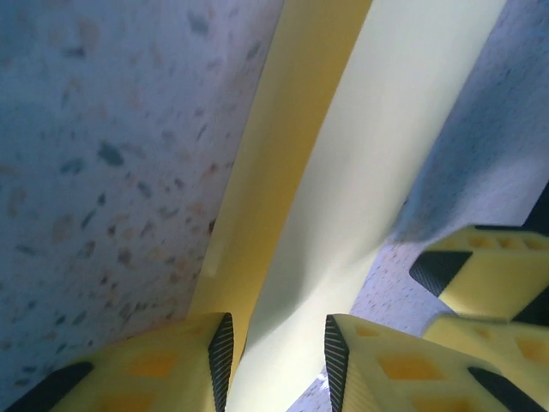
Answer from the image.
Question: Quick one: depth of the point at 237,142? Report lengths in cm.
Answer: 7.2 centimetres

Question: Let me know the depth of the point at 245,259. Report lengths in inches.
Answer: 3.7 inches

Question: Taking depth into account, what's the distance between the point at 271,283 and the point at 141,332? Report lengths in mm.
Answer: 41 millimetres

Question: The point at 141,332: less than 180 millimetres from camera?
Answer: Yep

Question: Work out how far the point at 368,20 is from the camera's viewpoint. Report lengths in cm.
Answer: 8.2 centimetres

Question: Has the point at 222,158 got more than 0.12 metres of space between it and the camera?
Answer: Nope

